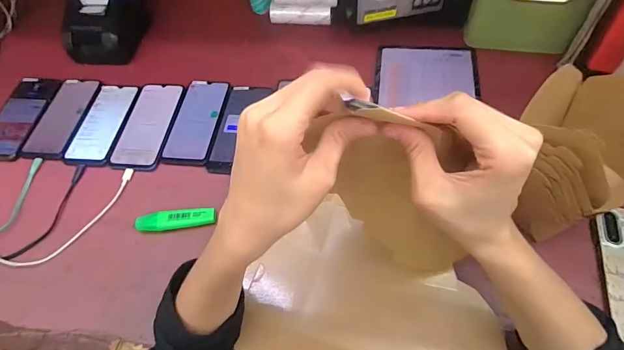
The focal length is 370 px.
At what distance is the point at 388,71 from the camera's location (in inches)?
24.10

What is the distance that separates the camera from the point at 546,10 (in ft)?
1.796

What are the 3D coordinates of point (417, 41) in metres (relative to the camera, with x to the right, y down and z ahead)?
(0.193, -0.243, 0.676)

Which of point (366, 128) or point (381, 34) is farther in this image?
point (381, 34)

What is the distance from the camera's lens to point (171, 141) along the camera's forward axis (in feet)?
1.893

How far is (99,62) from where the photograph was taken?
2.233 ft

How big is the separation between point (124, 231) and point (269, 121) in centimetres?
39.8

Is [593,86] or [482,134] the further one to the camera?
[593,86]

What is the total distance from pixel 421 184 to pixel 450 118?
1.65 inches

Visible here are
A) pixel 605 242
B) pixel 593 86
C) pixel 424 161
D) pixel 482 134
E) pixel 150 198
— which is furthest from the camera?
pixel 150 198

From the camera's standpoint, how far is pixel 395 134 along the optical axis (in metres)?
0.226

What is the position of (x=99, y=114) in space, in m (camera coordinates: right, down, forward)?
(-0.353, -0.100, 0.614)

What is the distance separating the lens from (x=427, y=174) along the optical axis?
0.717 feet

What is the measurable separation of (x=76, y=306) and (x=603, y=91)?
0.647 m

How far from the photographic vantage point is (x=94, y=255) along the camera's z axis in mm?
489

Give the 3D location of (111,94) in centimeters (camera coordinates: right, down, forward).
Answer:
(-34.7, -13.9, 63.9)

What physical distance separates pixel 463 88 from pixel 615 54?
196 mm

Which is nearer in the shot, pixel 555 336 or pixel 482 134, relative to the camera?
pixel 482 134

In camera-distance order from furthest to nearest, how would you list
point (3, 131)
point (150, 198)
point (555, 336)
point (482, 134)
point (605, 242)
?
point (3, 131) → point (150, 198) → point (605, 242) → point (555, 336) → point (482, 134)

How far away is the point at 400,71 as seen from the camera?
2.005ft

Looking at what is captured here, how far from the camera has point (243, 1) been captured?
761 millimetres

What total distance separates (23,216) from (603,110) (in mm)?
738

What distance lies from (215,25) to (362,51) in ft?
0.974
